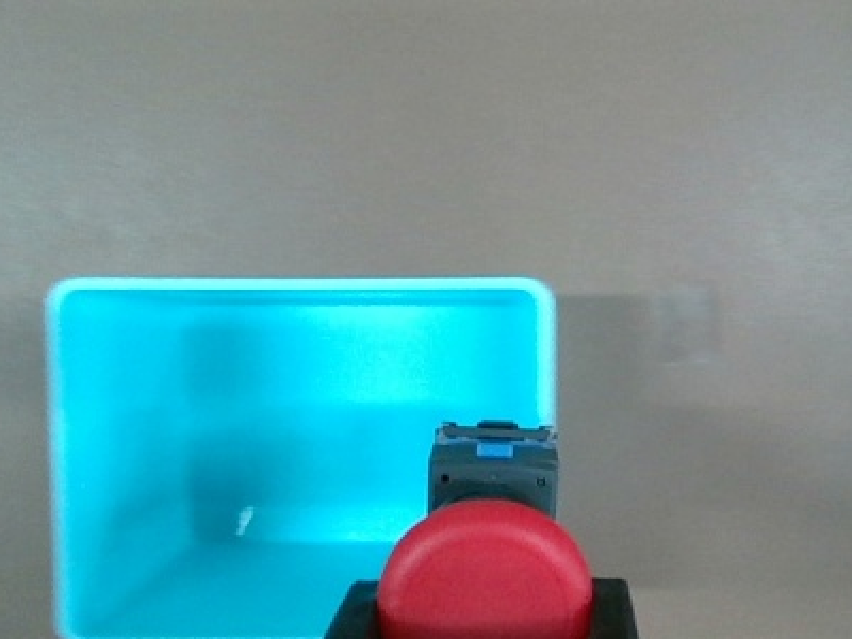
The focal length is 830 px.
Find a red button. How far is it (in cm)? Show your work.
Pixel: (484, 588)
Edge pixels: (380, 607), (591, 607)
Size in pixels = 591 − 380 = 211 px
Physical size ≈ 3.7 cm
Depth = focal length × physical size ÷ size in pixels = 830 × 3.7 ÷ 211 = 14.6 cm
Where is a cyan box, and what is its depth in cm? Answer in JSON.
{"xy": [243, 422], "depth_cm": 30.4}
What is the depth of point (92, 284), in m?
0.233
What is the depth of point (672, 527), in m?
0.308
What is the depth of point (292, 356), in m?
0.304
